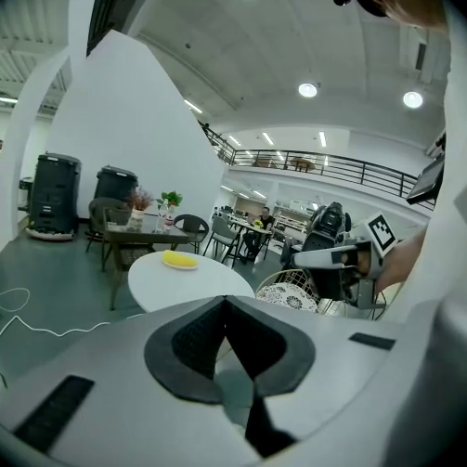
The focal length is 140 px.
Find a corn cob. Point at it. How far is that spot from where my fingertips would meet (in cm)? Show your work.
Where the fingertips would meet: pixel (231, 292), depth ≈ 11.0 cm
Corn cob: pixel (181, 258), depth ≈ 60.0 cm
Ahead = object depth − fingertip depth = 60.0 − 11.0 = 49.0 cm
Right of the fingertips ≈ -18.6 cm
Down from the fingertips ≈ 8.4 cm
Distance = √(ahead² + right² + down²) = √(49.0² + (-18.6)² + 8.4²) = 53.1 cm
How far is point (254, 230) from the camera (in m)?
2.571
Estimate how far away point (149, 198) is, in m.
1.146
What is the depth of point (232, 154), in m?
5.882
